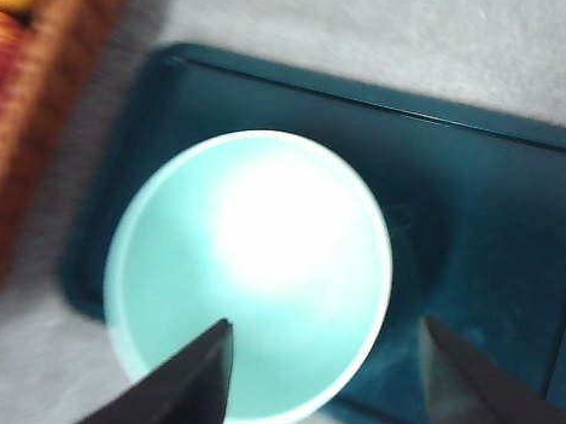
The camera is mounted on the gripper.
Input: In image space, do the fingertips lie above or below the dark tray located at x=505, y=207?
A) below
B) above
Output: A
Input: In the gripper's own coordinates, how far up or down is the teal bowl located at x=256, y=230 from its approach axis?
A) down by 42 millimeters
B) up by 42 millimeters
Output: A
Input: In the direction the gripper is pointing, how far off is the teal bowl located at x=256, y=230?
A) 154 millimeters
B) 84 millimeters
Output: A
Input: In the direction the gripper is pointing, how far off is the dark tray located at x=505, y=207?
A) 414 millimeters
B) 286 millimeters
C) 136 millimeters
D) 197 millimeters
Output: C
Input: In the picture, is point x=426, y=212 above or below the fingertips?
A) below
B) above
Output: B
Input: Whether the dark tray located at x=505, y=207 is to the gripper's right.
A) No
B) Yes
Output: B
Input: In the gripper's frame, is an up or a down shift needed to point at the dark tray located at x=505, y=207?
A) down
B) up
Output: A
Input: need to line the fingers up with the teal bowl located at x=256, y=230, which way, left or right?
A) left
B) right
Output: A
